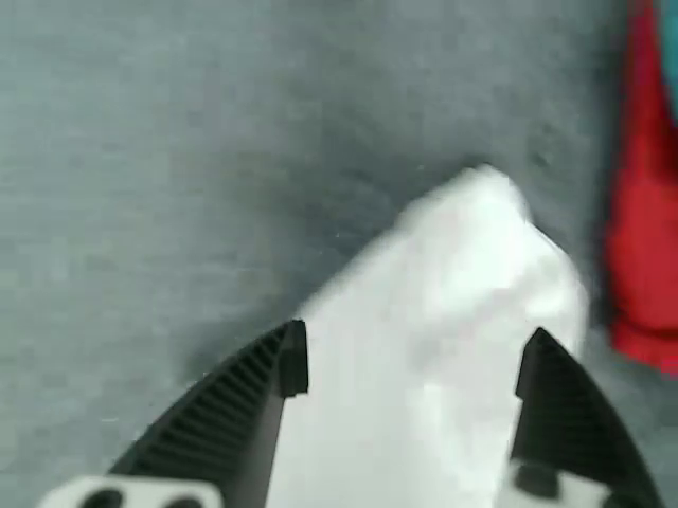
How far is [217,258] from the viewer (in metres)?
0.22

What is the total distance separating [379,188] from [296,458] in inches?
4.99

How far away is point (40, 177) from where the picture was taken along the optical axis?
0.23m

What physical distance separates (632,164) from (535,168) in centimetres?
3.8

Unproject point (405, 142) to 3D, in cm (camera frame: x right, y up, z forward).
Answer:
(3.2, 5.3, 22.3)

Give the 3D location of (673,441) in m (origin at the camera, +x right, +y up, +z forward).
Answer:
(0.143, -0.080, 0.203)

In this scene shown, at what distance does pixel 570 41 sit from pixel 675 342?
14.0 centimetres

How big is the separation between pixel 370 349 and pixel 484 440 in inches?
2.45

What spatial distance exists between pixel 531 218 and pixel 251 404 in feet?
0.54

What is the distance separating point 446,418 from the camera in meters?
0.21

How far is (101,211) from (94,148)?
3.1cm

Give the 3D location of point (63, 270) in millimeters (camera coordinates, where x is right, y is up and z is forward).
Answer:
(-129, -7, 227)

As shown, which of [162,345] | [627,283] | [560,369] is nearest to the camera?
[560,369]

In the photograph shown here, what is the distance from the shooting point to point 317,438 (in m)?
0.21

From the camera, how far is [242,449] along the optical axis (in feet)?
0.29

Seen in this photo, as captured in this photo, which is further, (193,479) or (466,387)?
(466,387)

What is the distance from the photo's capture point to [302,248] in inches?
8.71

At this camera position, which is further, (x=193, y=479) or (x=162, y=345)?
(x=162, y=345)

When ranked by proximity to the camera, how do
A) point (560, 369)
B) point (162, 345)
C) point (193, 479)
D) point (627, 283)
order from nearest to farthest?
point (193, 479)
point (560, 369)
point (627, 283)
point (162, 345)

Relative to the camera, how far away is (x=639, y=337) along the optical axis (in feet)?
0.63

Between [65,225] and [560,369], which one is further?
[65,225]

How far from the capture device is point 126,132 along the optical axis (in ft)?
0.76

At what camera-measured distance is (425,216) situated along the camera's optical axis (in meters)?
0.22
